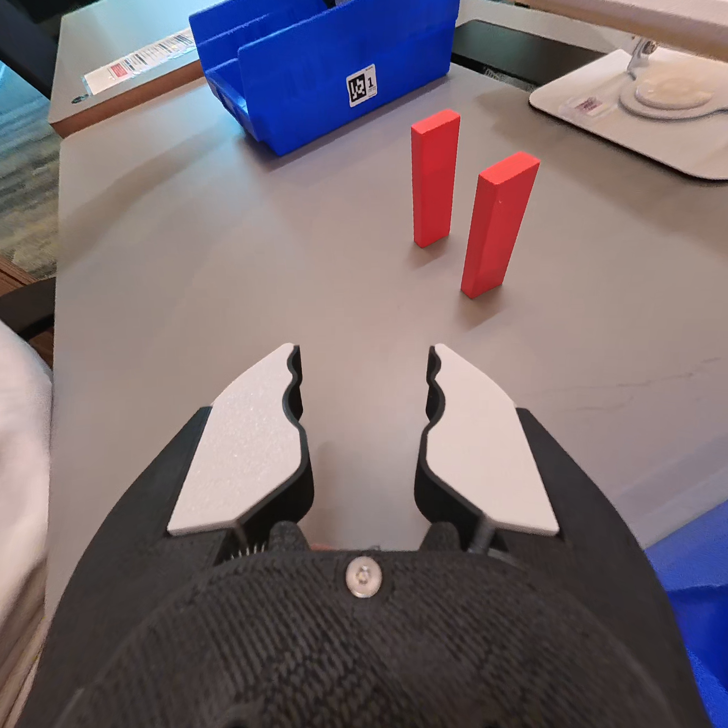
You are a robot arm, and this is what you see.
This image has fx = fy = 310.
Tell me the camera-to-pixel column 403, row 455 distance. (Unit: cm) 18.8 centimeters
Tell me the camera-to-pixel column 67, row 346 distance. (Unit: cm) 28.6 centimeters
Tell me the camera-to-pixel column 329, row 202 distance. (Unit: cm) 32.5 centimeters
